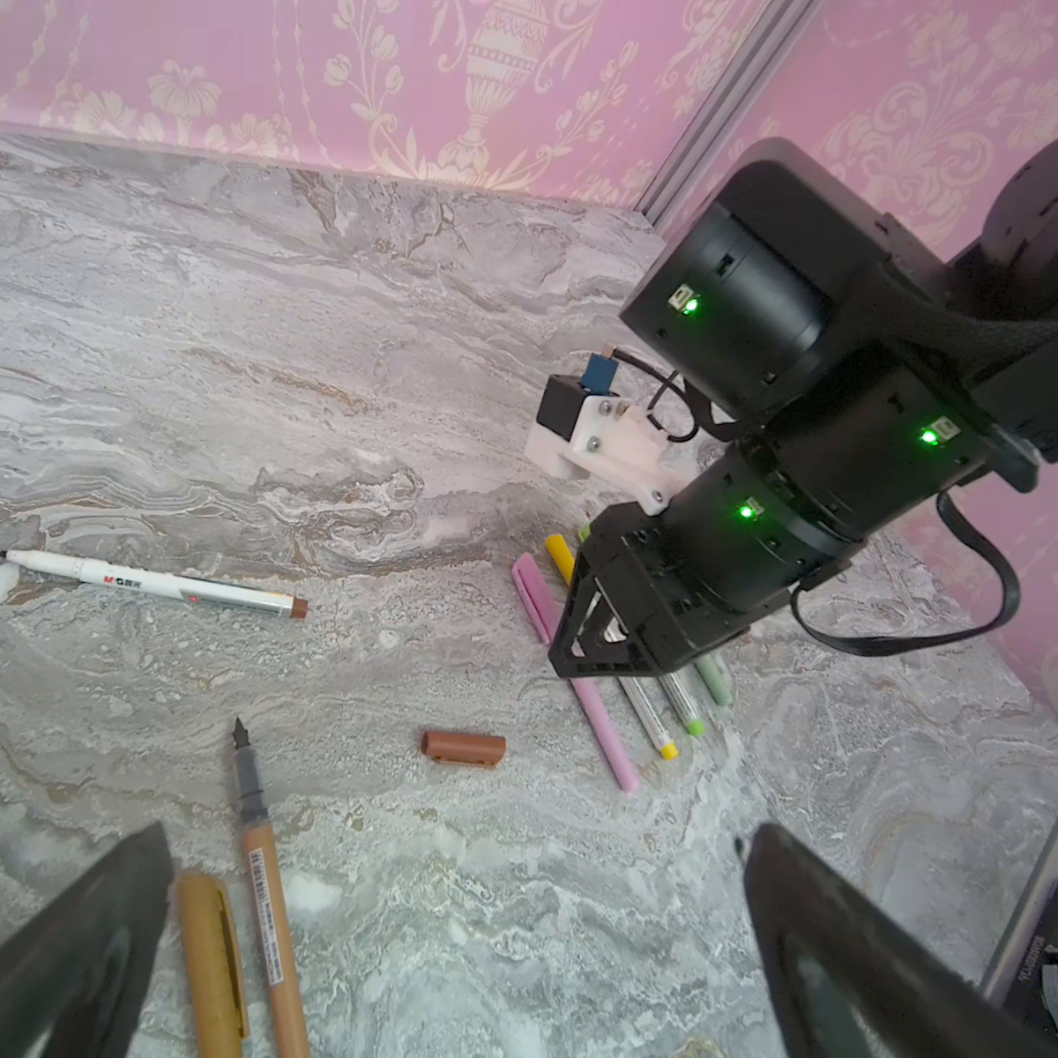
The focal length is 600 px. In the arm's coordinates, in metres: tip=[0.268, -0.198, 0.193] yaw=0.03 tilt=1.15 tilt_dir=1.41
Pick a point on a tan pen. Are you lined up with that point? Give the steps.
Tan pen: at (255, 817)
Where the gripper would land if lowered vertically: (266, 942)
Offset right in the image ~ -0.012 m
Offset up in the image ~ 0.039 m
Image right, in the arm's axes = (cos(yaw), sin(yaw)) = (cos(0.03), sin(0.03)) = (1.000, 0.030)
Image up, in the arm's axes = (-sin(yaw), cos(yaw)) = (-0.030, 1.000)
Move = offset right * image right + offset up * image up = -0.012 * (1.000, 0.030) + 0.039 * (-0.030, 1.000) = (-0.013, 0.039) m
New position = tip + move = (0.268, -0.198) + (-0.013, 0.039) = (0.255, -0.159) m
Length of the move = sqrt((-0.013)**2 + 0.039**2) = 0.041 m
Lined up (within 0.02 m)? 0.041 >= 0.02, so no
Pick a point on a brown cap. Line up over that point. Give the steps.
Brown cap: at (455, 747)
Where the gripper would land if lowered vertically: (266, 942)
Offset right in the image ~ 0.076 m
Offset up in the image ~ 0.076 m
Image right, in the arm's axes = (cos(yaw), sin(yaw)) = (cos(0.03), sin(0.03)) = (1.000, 0.030)
Image up, in the arm's axes = (-sin(yaw), cos(yaw)) = (-0.030, 1.000)
Move = offset right * image right + offset up * image up = 0.076 * (1.000, 0.030) + 0.076 * (-0.030, 1.000) = (0.074, 0.078) m
New position = tip + move = (0.268, -0.198) + (0.074, 0.078) = (0.342, -0.120) m
Length of the move = sqrt(0.074**2 + 0.078**2) = 0.108 m
Lined up before moving (within 0.02 m)? 0.108 >= 0.02, so no
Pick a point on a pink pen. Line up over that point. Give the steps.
Pink pen: at (525, 575)
Where the gripper would land if lowered vertically: (266, 942)
Offset right in the image ~ 0.124 m
Offset up in the image ~ 0.179 m
Image right, in the arm's axes = (cos(yaw), sin(yaw)) = (cos(0.03), sin(0.03)) = (1.000, 0.030)
Image up, in the arm's axes = (-sin(yaw), cos(yaw)) = (-0.030, 1.000)
Move = offset right * image right + offset up * image up = 0.124 * (1.000, 0.030) + 0.179 * (-0.030, 1.000) = (0.119, 0.183) m
New position = tip + move = (0.268, -0.198) + (0.119, 0.183) = (0.387, -0.015) m
Length of the move = sqrt(0.119**2 + 0.183**2) = 0.218 m
Lined up before moving (within 0.02 m)? 0.218 >= 0.02, so no
